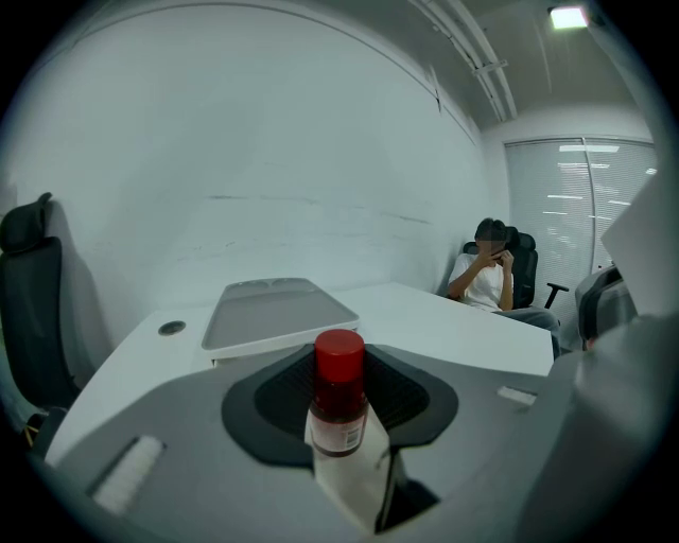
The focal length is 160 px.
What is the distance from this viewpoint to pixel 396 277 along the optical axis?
2.500ft

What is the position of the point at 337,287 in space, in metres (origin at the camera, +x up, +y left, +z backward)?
(-0.070, 0.005, -0.599)

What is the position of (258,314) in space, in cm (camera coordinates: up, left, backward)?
(-6.6, 11.8, -21.5)

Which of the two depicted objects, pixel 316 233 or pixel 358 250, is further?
pixel 358 250

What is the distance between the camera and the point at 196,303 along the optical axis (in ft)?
1.206

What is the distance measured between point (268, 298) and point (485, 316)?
0.563m

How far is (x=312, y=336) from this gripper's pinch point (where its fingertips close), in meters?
0.090

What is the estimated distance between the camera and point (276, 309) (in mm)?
239

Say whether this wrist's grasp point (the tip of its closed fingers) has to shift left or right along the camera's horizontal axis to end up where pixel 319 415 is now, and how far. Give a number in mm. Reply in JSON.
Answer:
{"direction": "left", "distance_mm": 23}

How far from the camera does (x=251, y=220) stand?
419mm

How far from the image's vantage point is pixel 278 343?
0.545ft

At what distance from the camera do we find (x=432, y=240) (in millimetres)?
888

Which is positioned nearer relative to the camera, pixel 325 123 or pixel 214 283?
pixel 214 283

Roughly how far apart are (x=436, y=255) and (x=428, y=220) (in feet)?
0.800

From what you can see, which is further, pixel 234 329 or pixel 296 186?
pixel 296 186

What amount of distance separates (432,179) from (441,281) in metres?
0.692

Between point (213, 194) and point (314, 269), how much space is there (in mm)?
385

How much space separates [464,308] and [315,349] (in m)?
0.531

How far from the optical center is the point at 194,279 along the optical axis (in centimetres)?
36.0

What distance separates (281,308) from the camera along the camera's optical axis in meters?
0.244

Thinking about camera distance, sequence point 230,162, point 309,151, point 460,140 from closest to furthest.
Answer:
point 230,162 < point 309,151 < point 460,140

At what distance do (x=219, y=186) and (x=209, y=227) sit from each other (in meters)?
0.119

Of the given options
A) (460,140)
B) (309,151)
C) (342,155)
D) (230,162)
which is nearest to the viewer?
(230,162)

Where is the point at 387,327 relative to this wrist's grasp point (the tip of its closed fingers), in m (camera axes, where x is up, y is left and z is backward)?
(-0.079, -0.102, -0.234)

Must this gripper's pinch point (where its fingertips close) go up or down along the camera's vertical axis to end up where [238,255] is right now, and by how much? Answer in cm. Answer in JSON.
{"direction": "up", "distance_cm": 9.4}

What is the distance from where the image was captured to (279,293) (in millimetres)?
307

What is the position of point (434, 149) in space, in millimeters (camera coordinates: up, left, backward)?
(792, -624, -812)
